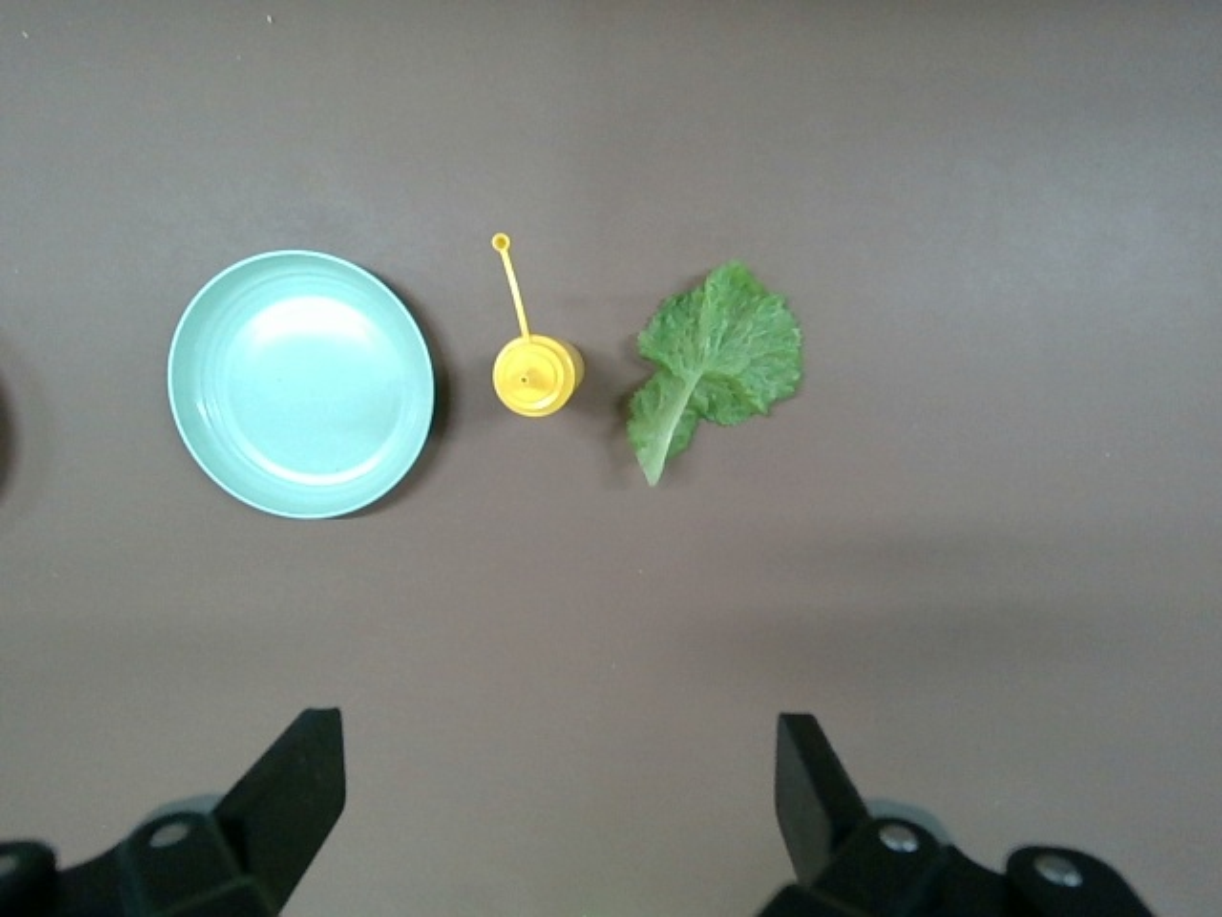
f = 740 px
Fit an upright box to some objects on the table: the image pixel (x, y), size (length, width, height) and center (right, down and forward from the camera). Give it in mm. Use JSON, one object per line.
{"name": "green lettuce leaf", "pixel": [728, 348], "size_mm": [153, 107, 38], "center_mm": [68, -69, 549]}
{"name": "turquoise plate", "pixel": [298, 381], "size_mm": [193, 193, 23], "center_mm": [-232, -55, 562]}

